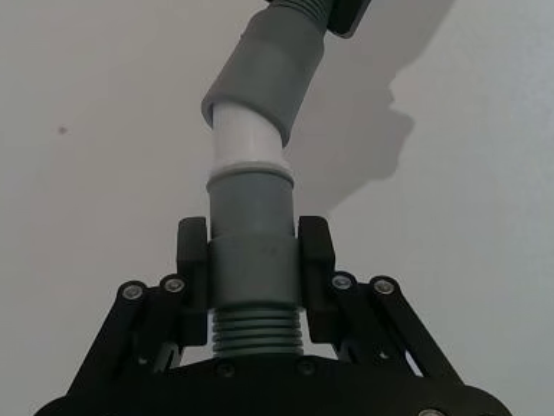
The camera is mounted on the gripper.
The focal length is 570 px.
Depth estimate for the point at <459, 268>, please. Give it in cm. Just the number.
24.8
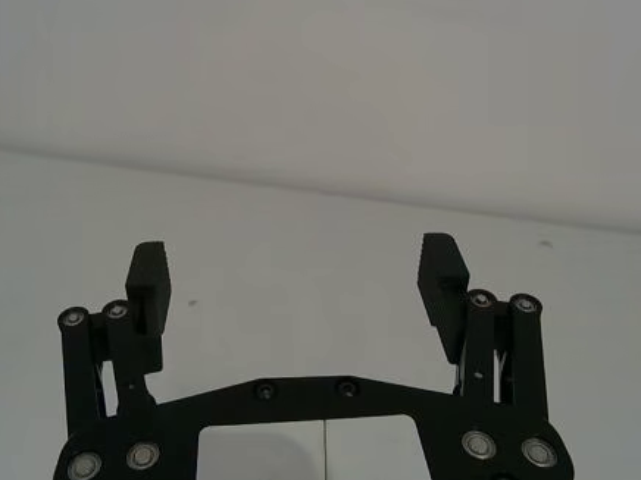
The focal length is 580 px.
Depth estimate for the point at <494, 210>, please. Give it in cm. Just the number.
50.3
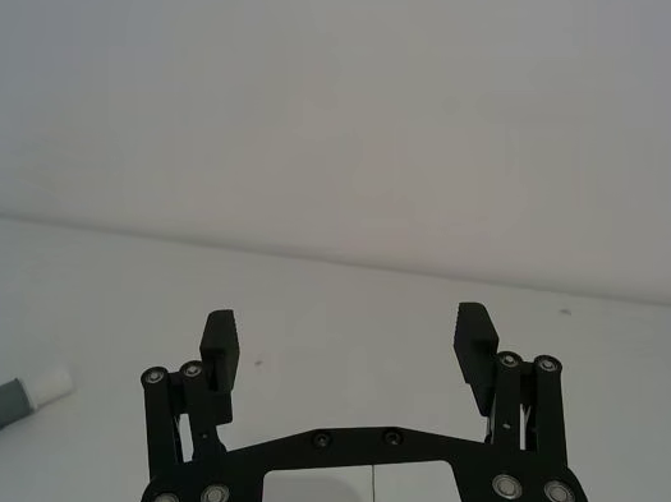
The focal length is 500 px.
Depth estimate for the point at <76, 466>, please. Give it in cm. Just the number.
28.1
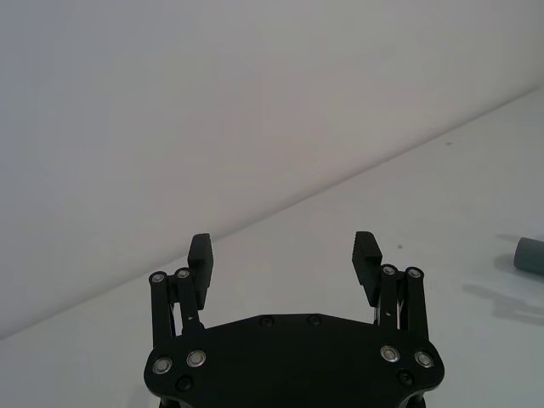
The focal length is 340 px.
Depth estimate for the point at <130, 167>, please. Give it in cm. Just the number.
34.6
